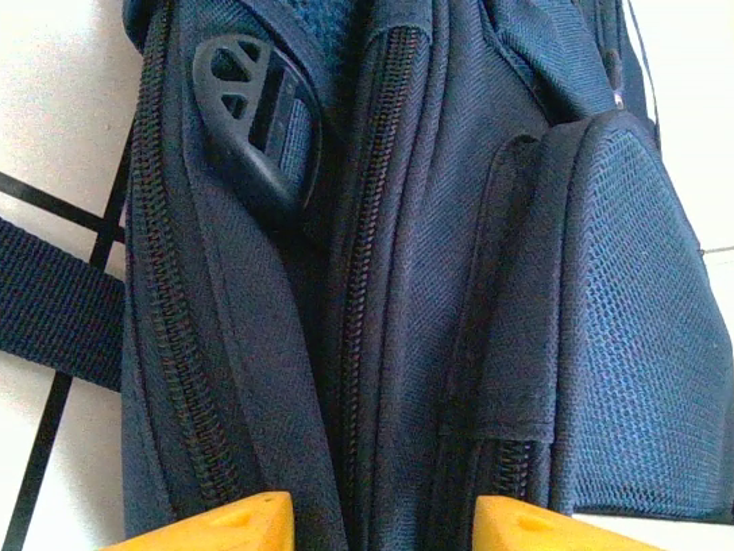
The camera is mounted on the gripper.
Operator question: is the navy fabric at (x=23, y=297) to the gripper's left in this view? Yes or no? Yes
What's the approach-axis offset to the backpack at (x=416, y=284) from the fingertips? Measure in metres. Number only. 0.031
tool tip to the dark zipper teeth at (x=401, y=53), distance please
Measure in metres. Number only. 0.094
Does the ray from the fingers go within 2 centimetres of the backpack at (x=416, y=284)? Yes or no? No
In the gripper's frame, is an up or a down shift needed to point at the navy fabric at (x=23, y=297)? up
